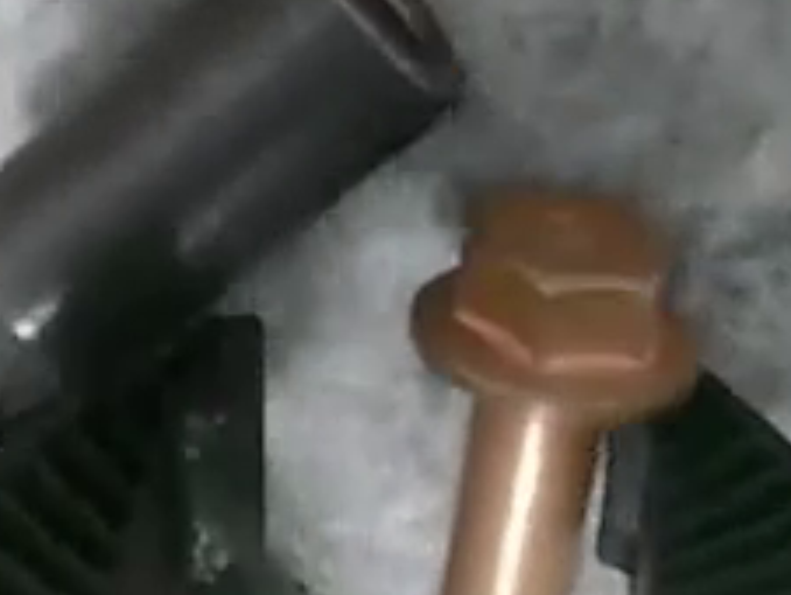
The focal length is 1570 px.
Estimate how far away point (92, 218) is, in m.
0.11
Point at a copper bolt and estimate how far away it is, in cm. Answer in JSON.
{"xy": [512, 540], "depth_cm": 11.6}
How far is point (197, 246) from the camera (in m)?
0.11
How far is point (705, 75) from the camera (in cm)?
11.7
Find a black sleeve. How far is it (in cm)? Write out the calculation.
Pixel: (218, 120)
Edges: (116, 54), (283, 243)
Size in the image = sqrt((283 - 116)^2 + (243 - 54)^2) = 252 px
Actual size: about 1.8 cm
Depth = focal length * actual size / size in the image = 1570 * 1.8 / 252 = 11.2 cm
